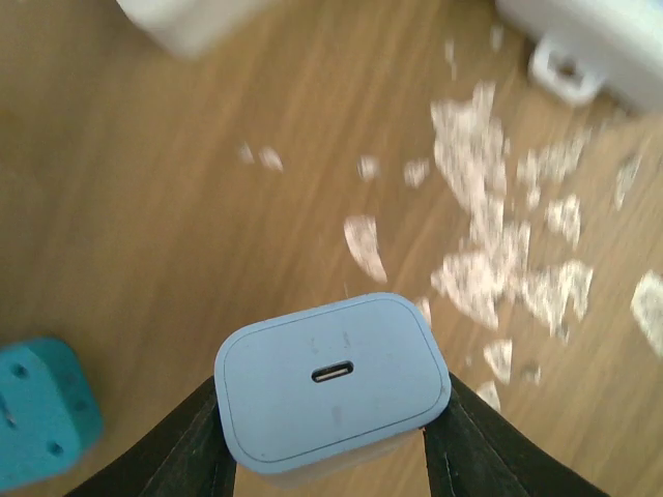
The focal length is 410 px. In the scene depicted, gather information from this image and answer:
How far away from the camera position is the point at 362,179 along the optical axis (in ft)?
0.536

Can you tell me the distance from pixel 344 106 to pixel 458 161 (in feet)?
0.164

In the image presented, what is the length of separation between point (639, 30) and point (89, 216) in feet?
0.688

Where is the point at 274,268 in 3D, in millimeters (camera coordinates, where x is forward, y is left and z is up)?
(170, 23, -7)

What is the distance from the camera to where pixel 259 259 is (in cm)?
17.0

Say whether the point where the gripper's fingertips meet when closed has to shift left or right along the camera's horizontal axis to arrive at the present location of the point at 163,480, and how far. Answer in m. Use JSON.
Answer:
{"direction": "left", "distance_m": 0.024}

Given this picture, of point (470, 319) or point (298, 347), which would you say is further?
point (470, 319)

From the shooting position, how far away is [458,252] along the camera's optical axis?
0.165 meters

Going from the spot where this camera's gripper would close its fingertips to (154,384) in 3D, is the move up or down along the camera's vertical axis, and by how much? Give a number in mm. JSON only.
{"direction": "down", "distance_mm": 25}

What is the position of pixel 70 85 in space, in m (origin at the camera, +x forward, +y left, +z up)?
(0.166, 0.107, 0.069)

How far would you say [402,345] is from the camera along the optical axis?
8.5cm

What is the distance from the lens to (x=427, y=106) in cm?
15.8

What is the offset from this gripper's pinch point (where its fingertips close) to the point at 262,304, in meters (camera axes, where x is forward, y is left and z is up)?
(0.077, 0.029, 0.012)

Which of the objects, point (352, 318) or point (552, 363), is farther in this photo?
point (552, 363)

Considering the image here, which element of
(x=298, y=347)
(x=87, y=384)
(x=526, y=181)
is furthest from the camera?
(x=87, y=384)

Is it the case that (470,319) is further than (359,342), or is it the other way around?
(470,319)

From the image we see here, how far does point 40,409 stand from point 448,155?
0.196 meters

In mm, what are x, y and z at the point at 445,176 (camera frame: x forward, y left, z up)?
(161, -46, 30)

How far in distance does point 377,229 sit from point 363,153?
31 millimetres

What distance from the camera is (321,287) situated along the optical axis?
0.170 m

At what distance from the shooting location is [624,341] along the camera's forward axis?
16.5 cm

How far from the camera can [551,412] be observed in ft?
0.559

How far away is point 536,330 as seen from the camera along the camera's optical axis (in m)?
0.167

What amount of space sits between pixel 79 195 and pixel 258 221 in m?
0.078

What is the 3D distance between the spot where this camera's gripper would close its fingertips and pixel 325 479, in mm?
109

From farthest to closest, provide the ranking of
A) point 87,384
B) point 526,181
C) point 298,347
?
point 87,384 > point 526,181 > point 298,347

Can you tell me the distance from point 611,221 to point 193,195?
0.554 feet
